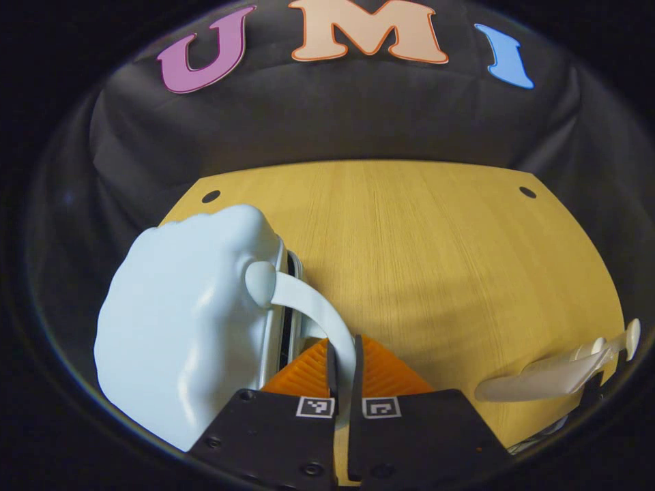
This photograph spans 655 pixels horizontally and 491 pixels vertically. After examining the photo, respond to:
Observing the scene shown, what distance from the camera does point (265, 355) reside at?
12.6 cm

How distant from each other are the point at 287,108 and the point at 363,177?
27.3 centimetres

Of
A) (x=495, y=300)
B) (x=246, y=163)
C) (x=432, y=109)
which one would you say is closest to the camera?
(x=495, y=300)

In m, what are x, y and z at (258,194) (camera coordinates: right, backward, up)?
(-0.163, -0.485, 0.137)

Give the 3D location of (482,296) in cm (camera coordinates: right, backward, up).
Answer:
(21.8, -24.5, -8.3)

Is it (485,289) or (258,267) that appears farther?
(485,289)

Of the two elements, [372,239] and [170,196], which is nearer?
[372,239]

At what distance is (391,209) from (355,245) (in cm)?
12.0

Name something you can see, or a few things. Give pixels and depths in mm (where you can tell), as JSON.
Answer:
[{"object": "pale blue suitcase", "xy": [187, 320], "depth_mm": 106}, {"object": "white tube", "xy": [542, 382]}, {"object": "wooden table", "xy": [446, 252], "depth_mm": 309}]

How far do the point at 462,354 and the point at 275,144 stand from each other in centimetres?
63.2

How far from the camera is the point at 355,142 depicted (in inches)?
19.82

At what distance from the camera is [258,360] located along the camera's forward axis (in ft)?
0.403

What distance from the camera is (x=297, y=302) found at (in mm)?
140

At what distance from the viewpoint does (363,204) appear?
415 millimetres

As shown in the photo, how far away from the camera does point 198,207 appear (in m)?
0.490

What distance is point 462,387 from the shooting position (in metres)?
0.167

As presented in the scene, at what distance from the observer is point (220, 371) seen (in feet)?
0.324

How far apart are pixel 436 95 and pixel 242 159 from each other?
0.548 meters
